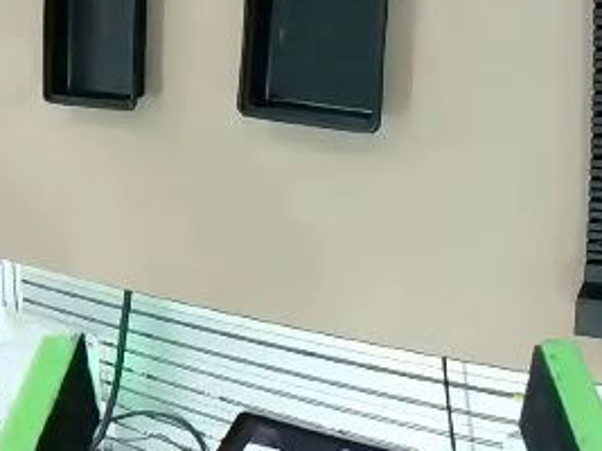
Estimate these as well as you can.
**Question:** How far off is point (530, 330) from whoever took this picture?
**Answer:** Somewhere near 64 cm.

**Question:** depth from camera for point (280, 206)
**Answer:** Estimated at 75 cm.

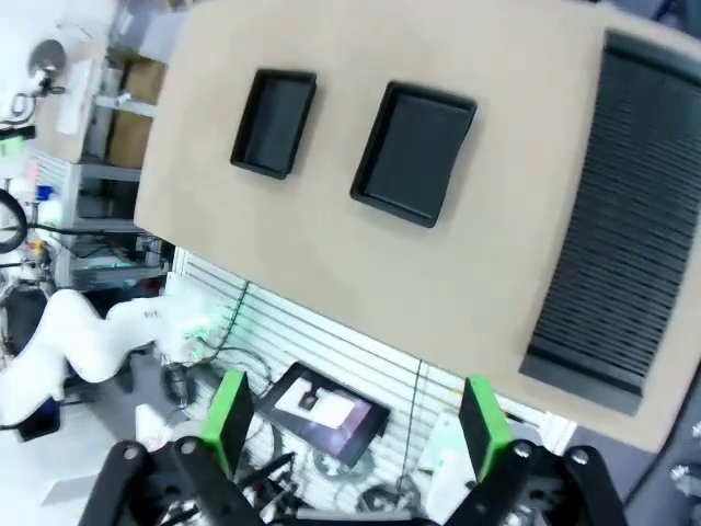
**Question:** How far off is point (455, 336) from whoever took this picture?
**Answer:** Somewhere near 55 cm.

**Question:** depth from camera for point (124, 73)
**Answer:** Estimated at 173 cm.

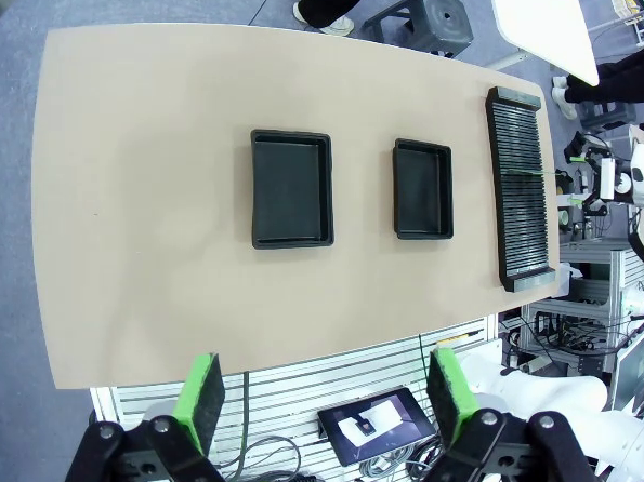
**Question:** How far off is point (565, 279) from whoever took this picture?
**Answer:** Somewhere near 179 cm.

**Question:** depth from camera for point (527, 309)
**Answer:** Estimated at 198 cm.

